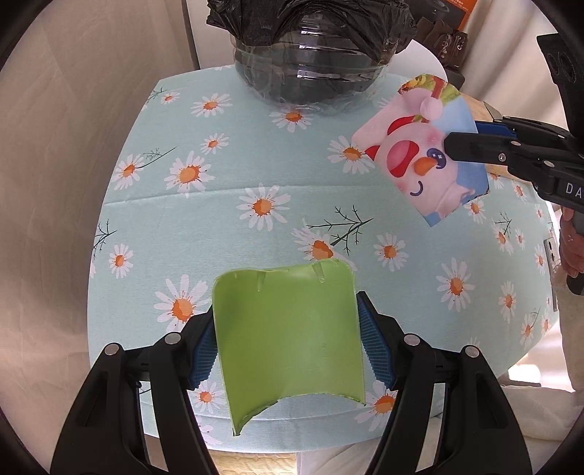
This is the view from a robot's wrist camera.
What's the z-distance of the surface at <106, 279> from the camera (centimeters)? Around 19.4 cm
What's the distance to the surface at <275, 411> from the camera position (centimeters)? Around 16.4 cm
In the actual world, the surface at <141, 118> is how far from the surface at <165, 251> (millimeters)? Around 260 mm
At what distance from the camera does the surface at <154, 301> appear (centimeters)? Around 19.2 cm
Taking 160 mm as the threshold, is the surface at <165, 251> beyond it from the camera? Yep
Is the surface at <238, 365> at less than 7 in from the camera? Yep
